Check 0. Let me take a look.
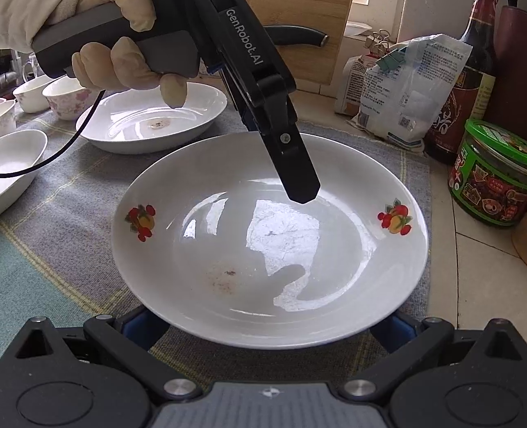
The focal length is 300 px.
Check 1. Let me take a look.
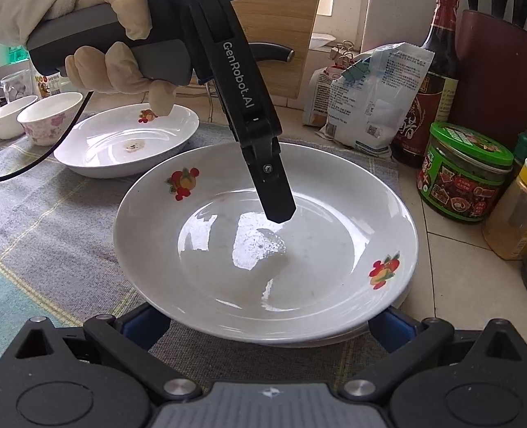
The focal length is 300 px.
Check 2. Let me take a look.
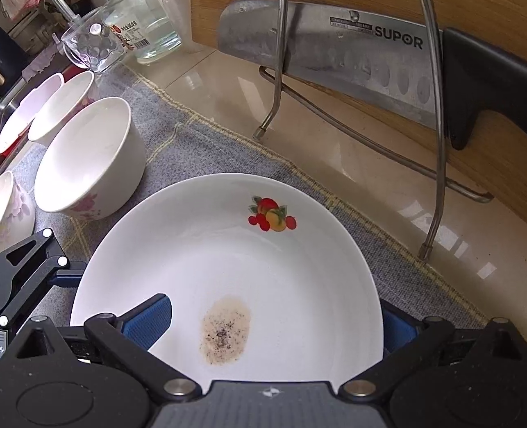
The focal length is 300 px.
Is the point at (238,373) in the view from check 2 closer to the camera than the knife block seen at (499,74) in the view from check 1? yes
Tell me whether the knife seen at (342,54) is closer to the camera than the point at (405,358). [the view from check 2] no
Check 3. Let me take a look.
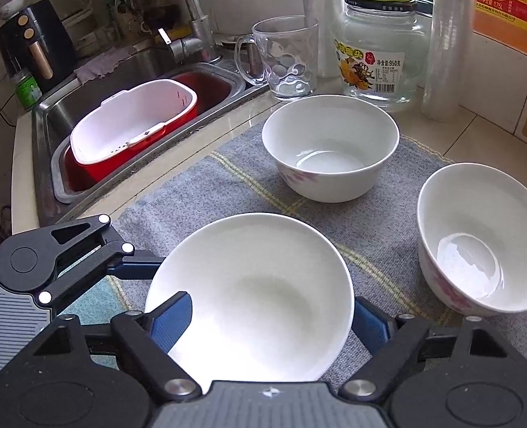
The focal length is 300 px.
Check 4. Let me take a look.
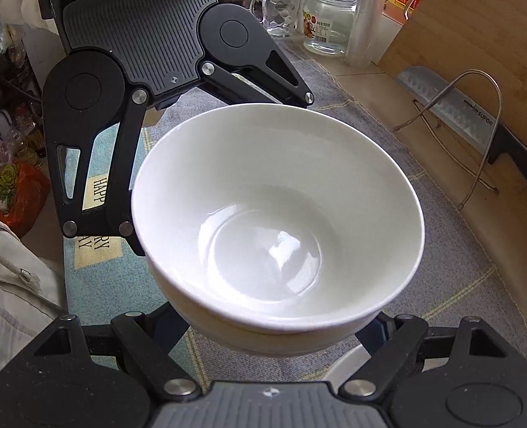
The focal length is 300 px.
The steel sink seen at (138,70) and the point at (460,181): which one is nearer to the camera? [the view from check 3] point at (460,181)
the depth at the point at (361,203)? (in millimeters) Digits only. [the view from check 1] 189
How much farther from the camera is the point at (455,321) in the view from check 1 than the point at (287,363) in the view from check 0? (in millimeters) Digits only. 34
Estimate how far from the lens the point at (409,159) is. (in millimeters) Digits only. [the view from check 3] 267
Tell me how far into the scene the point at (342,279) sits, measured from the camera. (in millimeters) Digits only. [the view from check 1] 159
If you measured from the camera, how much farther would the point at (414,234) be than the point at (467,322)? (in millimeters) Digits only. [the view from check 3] 135
